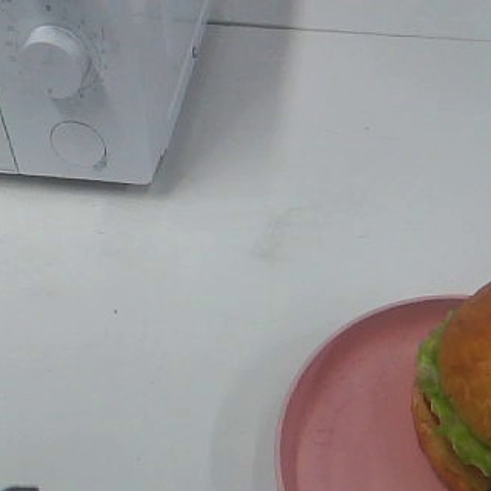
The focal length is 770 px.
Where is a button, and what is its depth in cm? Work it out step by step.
Location: (77, 145)
Edge pixels: (53, 144), (105, 144)
Apparent size = 105 - 53 = 52 px
True size ≈ 3.5 cm
Distance from the camera = focal length * true size / apparent size = 770 * 3.5 / 52 = 51.8 cm
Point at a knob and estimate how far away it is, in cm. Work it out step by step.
Location: (54, 57)
Edge pixels: (36, 79), (79, 39)
Apparent size = sqrt((79 - 36)^2 + (79 - 39)^2) = 59 px
True size ≈ 3.4 cm
Distance from the camera = focal length * true size / apparent size = 770 * 3.4 / 59 = 44.4 cm
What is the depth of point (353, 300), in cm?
46.9
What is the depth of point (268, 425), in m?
0.410
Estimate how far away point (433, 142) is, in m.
0.575
